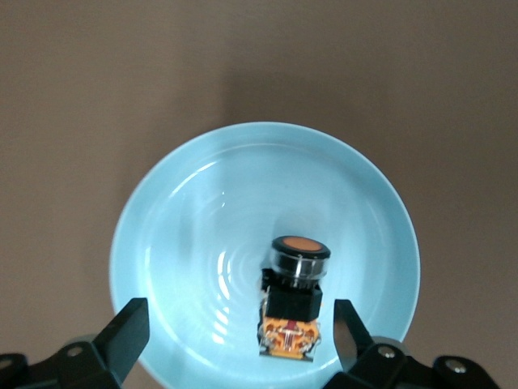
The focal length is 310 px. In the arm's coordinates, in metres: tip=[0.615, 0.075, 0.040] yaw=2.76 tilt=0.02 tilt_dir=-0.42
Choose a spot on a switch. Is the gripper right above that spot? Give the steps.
Switch: at (295, 298)
Where the gripper would land: (246, 289)
Error right in the picture ≈ 0.029 m
Error up in the picture ≈ 0.003 m
Picture right, in the arm's axes = (cos(yaw), sin(yaw)) = (cos(2.76), sin(2.76)) = (-0.928, 0.372)
Picture up, in the arm's axes = (-sin(yaw), cos(yaw)) = (-0.372, -0.928)
Move = error right × picture right + error up × picture up = 0.029 × (-0.928, 0.372) + 0.003 × (-0.372, -0.928) = (-0.028, 0.008) m
New position = tip + move = (0.615, 0.075) + (-0.028, 0.008) = (0.587, 0.083) m
Length of the move = √((-0.028)² + 0.008²) = 0.029 m
Lined up (within 0.02 m)? 0.029 ≥ 0.02, so no
